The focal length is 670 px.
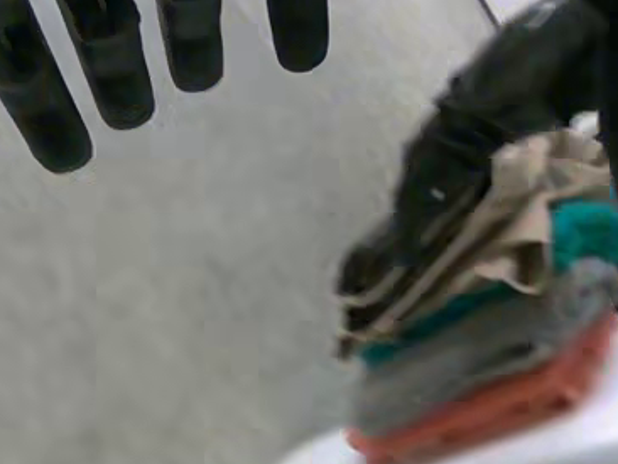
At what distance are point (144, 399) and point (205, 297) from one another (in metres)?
0.18

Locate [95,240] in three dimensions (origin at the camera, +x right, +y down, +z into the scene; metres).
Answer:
(-0.260, 0.012, 0.813)

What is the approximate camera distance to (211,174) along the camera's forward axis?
1.02 meters

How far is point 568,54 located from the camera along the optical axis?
25.9 centimetres

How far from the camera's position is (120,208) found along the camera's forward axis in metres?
0.86

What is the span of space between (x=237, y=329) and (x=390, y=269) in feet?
1.53

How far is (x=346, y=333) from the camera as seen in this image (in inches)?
20.70

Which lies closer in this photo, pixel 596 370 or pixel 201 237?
pixel 596 370

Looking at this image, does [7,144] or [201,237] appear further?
[201,237]

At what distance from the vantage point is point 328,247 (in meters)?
1.16

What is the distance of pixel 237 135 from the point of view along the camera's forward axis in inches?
43.94

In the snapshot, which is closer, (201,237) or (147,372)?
(147,372)

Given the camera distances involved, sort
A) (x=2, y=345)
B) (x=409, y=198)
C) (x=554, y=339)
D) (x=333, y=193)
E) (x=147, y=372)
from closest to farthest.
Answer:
1. (x=409, y=198)
2. (x=554, y=339)
3. (x=2, y=345)
4. (x=147, y=372)
5. (x=333, y=193)

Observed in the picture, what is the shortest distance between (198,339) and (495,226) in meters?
0.50

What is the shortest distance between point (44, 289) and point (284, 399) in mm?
357

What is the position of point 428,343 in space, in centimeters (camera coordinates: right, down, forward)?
(9.1, 8.6, 50.3)

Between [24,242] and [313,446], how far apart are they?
16.67 inches

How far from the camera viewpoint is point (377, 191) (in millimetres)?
1373

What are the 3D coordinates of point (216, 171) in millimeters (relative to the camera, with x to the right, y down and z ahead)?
(-142, -91, 1039)

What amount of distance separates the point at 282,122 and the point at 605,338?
81.5 centimetres

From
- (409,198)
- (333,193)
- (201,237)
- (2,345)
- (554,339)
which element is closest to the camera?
(409,198)

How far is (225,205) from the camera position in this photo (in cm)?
101.5

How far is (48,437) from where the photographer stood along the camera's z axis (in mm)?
652
